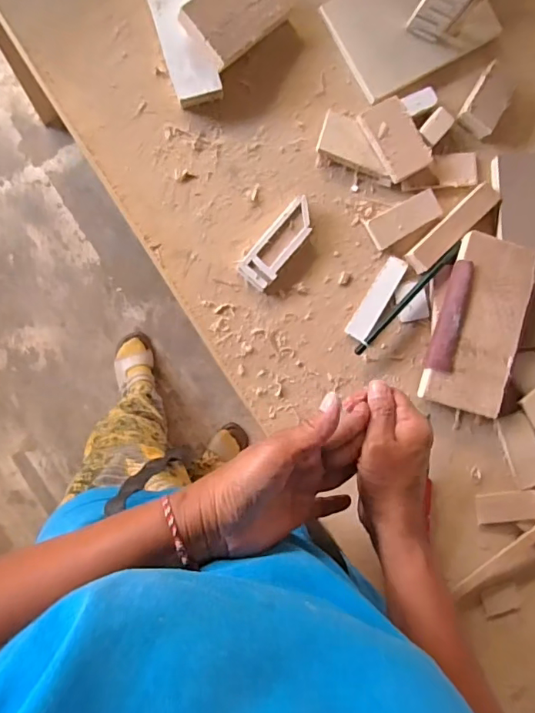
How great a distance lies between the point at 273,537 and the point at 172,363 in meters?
0.96

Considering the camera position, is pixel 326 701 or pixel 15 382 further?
pixel 15 382

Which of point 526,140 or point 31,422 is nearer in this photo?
point 526,140

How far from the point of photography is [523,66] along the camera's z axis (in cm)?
49.2

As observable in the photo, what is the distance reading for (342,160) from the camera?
45.4 cm

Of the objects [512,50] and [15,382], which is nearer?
[512,50]

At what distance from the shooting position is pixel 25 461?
1.20 metres

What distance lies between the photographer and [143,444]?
65.7 centimetres

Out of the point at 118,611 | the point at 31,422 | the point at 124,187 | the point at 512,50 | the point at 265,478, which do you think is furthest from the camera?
the point at 31,422

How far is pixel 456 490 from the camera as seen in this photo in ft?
1.54

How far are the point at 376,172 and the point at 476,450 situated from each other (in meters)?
0.27

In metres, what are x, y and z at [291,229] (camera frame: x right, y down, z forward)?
(0.021, -0.112, 0.445)

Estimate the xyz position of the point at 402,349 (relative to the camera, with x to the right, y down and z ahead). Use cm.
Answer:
(12.5, -0.6, 46.7)

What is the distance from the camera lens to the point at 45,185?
1.22m

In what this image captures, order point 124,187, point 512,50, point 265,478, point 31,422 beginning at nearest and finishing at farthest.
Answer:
point 265,478 → point 124,187 → point 512,50 → point 31,422

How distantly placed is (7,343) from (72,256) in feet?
0.85

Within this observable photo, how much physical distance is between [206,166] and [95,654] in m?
0.38

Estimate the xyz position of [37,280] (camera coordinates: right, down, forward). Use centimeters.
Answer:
(-56.4, -18.5, 122.5)

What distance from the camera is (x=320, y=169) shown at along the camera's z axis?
1.507 feet

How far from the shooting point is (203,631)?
0.711 ft

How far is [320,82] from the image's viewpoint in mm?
465

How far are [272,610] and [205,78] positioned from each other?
1.340 feet

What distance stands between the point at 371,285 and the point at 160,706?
14.37 inches
